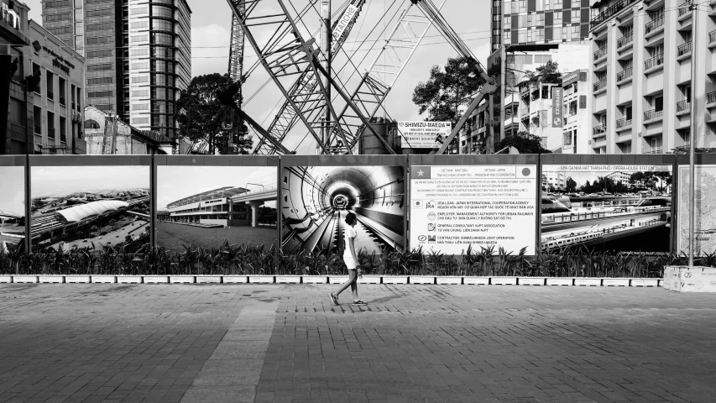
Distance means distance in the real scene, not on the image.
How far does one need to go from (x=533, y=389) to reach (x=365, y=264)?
10054 millimetres

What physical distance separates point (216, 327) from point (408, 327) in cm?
274

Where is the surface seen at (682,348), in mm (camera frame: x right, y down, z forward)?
(3967, 1804, 8203)

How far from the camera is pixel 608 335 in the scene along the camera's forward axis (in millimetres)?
9148

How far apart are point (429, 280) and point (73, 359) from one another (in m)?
9.68

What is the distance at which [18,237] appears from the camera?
54.3 ft

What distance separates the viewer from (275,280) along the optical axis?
15625 mm

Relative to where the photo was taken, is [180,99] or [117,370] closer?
[117,370]

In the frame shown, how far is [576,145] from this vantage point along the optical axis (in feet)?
202

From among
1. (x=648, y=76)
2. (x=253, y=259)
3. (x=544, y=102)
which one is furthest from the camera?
(x=544, y=102)

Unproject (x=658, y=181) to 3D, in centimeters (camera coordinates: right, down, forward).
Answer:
(748, -49, 1667)

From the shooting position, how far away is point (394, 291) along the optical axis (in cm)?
1416

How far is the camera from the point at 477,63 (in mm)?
34500

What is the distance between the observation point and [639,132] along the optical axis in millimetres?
47250

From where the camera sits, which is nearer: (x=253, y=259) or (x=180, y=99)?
(x=253, y=259)

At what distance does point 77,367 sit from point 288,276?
28.3 ft

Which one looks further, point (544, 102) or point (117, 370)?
point (544, 102)

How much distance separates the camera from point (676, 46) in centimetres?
4278

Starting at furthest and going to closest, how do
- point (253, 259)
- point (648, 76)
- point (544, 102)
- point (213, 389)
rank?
point (544, 102) > point (648, 76) > point (253, 259) > point (213, 389)

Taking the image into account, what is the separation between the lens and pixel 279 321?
10.1m

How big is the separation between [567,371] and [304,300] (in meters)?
6.54

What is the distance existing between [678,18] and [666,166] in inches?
1209

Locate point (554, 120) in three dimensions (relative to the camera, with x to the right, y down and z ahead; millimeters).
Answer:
(18781, -7745, 64062)
